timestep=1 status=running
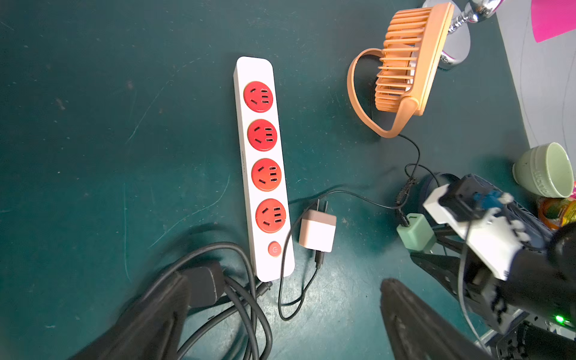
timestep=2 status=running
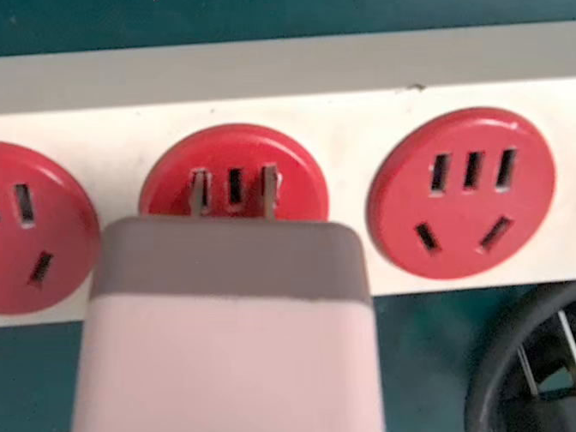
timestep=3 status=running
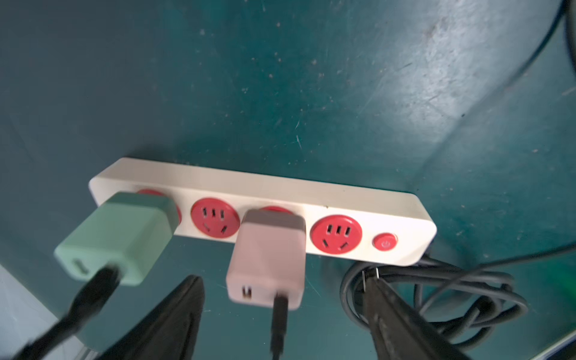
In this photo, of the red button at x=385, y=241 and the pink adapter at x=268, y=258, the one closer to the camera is the pink adapter.
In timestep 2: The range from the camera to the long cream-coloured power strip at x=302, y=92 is 4.1 inches.
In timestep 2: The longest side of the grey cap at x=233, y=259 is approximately 1.5 inches.
